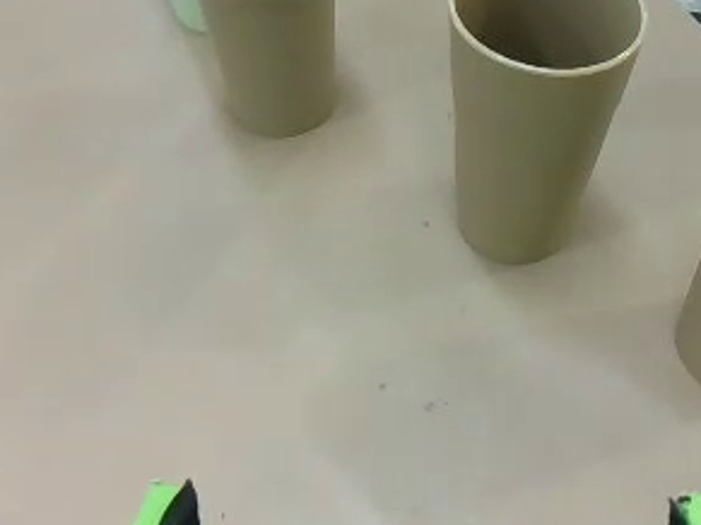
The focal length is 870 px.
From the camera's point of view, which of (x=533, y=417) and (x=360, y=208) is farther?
(x=360, y=208)

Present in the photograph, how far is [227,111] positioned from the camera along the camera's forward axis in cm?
54.7

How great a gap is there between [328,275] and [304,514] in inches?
5.34

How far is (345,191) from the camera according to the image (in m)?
0.51

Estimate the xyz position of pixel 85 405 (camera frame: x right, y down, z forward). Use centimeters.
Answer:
(-14.2, 7.7, 44.3)

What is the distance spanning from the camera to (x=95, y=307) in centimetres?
47.4

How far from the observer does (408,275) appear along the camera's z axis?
0.47 meters

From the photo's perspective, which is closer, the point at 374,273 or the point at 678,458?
the point at 678,458

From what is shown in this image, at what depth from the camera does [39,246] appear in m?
0.50

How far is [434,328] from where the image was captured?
45.6 centimetres

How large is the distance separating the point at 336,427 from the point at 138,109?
25.9 cm

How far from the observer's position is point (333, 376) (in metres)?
0.45

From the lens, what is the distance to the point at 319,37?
1.544ft

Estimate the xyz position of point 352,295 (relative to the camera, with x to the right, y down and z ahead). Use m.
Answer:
(0.001, 0.018, 0.469)

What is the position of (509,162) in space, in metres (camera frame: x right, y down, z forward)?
(0.074, -0.046, 0.393)

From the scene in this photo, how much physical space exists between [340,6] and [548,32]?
224 mm

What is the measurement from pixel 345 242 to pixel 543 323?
0.12 metres

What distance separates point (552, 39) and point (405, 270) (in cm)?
15.0

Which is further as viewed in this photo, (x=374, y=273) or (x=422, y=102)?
(x=422, y=102)

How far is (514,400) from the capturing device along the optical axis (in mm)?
431

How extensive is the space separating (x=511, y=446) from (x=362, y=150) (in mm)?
206

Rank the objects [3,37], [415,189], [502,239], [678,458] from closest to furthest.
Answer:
[678,458] → [502,239] → [415,189] → [3,37]

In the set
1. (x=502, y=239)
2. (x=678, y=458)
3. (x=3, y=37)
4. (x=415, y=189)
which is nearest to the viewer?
(x=678, y=458)
